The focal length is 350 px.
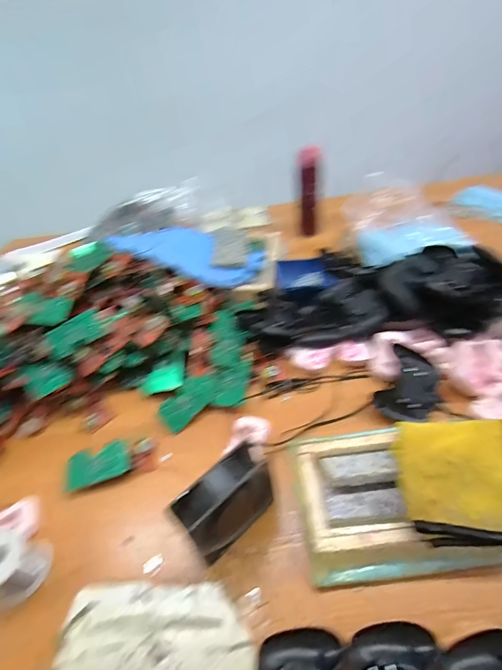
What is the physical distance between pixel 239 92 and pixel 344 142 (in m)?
0.780

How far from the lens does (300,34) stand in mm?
2035

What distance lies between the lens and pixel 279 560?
42.5cm

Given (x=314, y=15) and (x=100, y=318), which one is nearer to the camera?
(x=100, y=318)

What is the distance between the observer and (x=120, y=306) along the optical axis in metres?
0.619

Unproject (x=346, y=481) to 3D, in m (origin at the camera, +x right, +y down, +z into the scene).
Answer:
(0.121, 0.186, 0.444)

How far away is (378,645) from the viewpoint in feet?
1.147

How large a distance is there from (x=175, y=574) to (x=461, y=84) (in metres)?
2.199

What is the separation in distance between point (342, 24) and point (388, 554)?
2.498 meters

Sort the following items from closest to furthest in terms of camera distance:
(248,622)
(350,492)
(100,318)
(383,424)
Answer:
(248,622), (350,492), (383,424), (100,318)

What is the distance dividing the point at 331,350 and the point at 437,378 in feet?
0.572

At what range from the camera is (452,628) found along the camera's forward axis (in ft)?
1.163

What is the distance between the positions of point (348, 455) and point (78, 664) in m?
0.375

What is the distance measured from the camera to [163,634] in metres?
0.386

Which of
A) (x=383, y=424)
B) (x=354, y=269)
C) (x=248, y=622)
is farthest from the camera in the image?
(x=354, y=269)

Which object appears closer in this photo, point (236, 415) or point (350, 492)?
point (350, 492)

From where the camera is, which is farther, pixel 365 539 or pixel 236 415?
pixel 236 415

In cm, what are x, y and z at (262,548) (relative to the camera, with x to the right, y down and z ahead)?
(1.4, 26.6, 43.7)

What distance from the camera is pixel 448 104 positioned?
1745 mm

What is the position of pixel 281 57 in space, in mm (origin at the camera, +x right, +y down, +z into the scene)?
(187, -1713, 2160)

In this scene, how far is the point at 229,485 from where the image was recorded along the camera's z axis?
1.229 feet

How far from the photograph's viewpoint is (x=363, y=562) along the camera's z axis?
1.273 ft

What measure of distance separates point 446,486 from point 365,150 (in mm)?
2303
